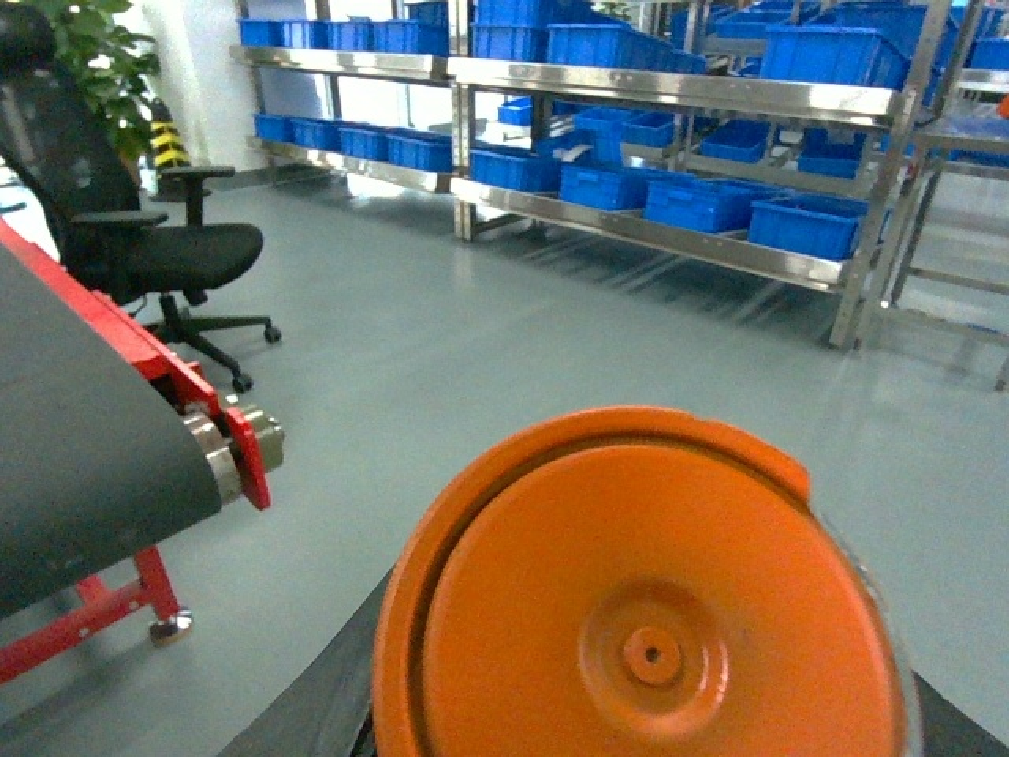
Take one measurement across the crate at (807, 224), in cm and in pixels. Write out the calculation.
Physical size ≈ 35.4 cm
Edge pixels: (753, 217), (856, 231)
Apparent size = √((856 - 753)² + (231 - 217)²) = 104 px
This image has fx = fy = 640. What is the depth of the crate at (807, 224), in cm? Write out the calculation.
Depth = focal length · physical size / apparent size = 640 · 35.4 / 104 = 217.8 cm
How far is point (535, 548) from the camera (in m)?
0.07
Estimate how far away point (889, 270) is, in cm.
238.6
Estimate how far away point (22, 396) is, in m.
0.54
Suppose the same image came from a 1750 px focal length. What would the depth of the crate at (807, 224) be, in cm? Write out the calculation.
Depth = focal length · physical size / apparent size = 1750 · 35.4 / 104 = 595.7 cm
